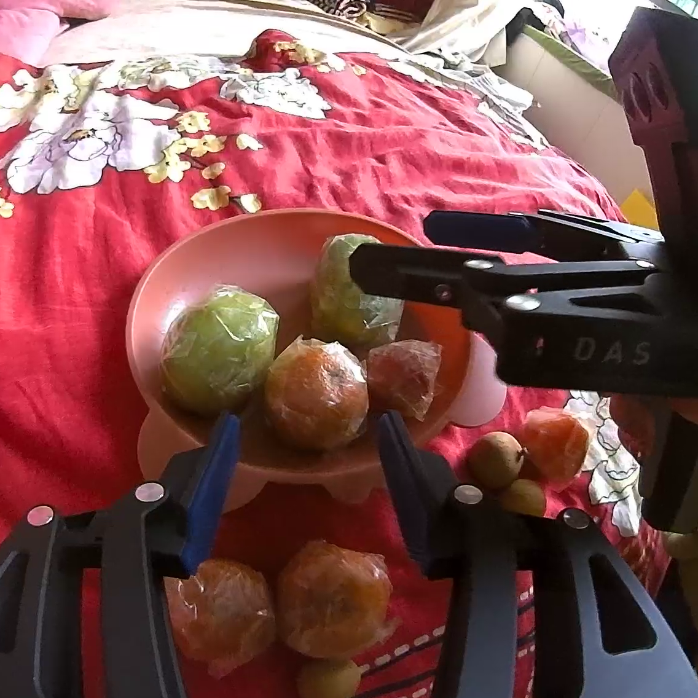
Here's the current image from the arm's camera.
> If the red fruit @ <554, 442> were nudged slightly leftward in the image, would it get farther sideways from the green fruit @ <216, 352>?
No
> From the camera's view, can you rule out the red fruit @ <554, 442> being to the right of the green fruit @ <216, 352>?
No
